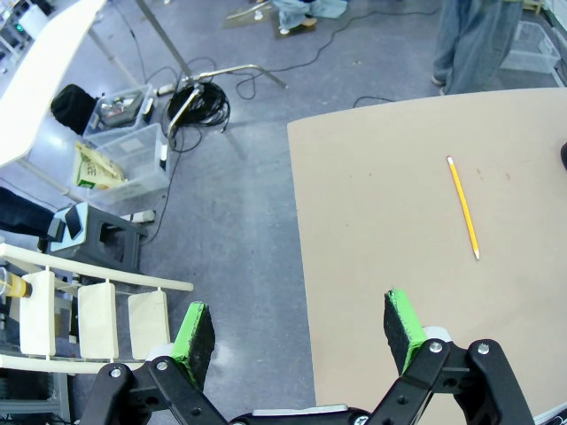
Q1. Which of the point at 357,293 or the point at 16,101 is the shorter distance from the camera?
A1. Looking at the point at 357,293 and the point at 16,101, what sits nearer the lens is the point at 357,293.

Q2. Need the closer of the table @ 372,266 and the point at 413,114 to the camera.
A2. For the table @ 372,266 versus the point at 413,114, closer to the camera is the table @ 372,266.

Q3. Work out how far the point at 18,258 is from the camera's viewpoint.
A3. The distance from the camera to the point at 18,258 comes out to 80.4 centimeters.

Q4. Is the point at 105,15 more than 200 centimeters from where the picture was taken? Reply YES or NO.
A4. YES.

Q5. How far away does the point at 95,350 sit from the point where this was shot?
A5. In this image, the depth of the point at 95,350 is roughly 101.3 centimeters.

